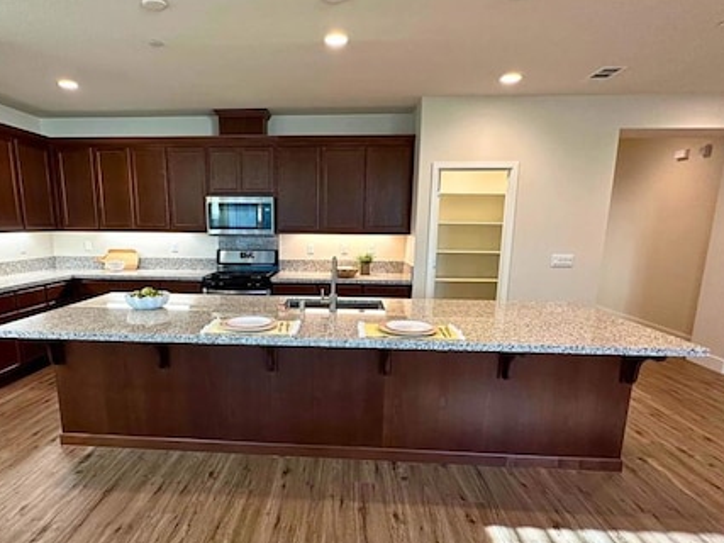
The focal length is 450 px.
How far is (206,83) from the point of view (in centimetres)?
397

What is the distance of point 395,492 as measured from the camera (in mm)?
2422

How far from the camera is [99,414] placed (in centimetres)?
268

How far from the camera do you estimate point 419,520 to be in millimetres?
2206

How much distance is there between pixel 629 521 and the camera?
2337 mm

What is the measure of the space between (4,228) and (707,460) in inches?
240

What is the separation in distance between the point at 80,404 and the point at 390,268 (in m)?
3.62

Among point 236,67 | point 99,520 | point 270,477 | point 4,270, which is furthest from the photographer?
point 4,270

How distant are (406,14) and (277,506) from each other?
284 centimetres

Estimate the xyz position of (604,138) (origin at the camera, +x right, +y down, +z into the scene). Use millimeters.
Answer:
(2236, -1220, 4613)

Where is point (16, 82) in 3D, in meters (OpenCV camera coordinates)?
(-3.04, -1.65, 3.75)

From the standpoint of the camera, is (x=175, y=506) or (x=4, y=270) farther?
(x=4, y=270)

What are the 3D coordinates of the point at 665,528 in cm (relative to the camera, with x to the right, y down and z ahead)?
(150, 130, 230)

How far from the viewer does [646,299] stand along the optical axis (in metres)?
6.41

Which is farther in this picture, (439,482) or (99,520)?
(439,482)

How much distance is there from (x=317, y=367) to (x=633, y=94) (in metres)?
3.96

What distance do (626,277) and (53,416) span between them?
707 centimetres

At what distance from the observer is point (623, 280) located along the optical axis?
672cm

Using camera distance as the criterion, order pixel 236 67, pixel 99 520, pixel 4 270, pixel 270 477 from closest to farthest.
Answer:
pixel 99 520 → pixel 270 477 → pixel 236 67 → pixel 4 270

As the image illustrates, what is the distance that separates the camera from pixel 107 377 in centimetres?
264

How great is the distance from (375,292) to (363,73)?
2.16 metres

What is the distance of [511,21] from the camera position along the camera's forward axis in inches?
114

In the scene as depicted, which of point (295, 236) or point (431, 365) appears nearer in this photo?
point (431, 365)
